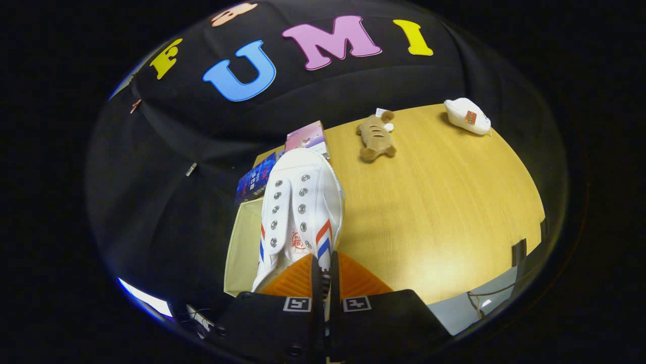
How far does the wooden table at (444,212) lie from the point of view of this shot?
335 mm, roughly.
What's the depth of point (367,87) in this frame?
Point (367,87) sits about 595 mm away.
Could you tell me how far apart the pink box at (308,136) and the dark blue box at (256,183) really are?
It comes to 312 mm.
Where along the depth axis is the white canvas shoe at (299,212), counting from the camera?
Around 140 mm.
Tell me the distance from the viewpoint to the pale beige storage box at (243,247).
It's 357 mm away.
